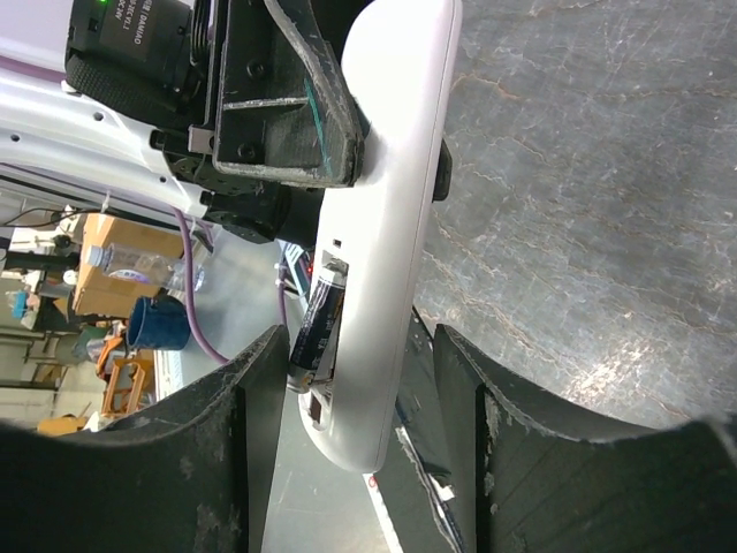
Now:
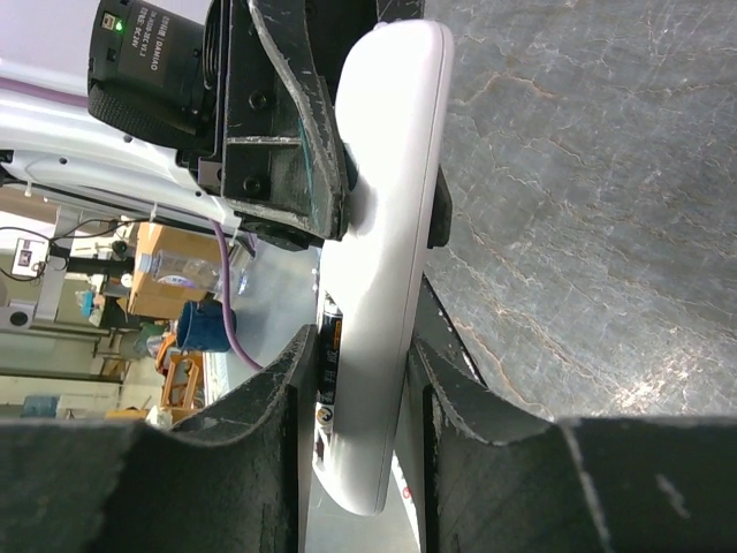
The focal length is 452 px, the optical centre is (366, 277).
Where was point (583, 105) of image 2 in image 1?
[545, 107]
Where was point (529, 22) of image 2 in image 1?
[494, 27]
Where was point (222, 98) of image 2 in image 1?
[218, 66]
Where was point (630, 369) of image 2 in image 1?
[589, 352]
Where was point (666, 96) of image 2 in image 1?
[621, 100]
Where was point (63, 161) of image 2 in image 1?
[15, 139]
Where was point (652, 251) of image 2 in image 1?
[609, 243]
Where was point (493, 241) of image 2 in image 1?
[459, 234]
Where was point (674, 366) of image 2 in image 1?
[628, 348]
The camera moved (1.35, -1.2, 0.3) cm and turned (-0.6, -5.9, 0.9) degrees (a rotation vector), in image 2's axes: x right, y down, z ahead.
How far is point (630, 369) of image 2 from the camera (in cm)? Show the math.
Match in image 1: (589, 352)
Lens distortion: small
Corrected for the turn = (589, 352) rotated by (0.6, 5.9, -0.9) degrees = (651, 347)
Disparity in y = 347 - 369 = -22 px
Pixels from centre = 347 - 277 = 70 px
Depth = (focal length * move down - pixels from centre * move ahead) / disparity = (452 * (-1.2) - 70 * 0.3) / (-22) = (-542.4 - 21) / (-22) = -563.4 / (-22) = 25.6 cm
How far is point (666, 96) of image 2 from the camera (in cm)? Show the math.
Match in image 1: (621, 100)
Lens distortion: small
Corrected for the turn = (621, 100) rotated by (0.6, 5.9, -0.9) degrees = (685, 78)
Disparity in x = 685 - 666 = 19 px
Pixels from centre = 685 - 366 = 319 px
Depth = (focal length * move right - pixels from centre * move ahead) / disparity = (452 * 1.35 - 319 * 0.3) / 19 = (610.2 - 95.7) / 19 = 514.5 / 19 = 27.1 cm
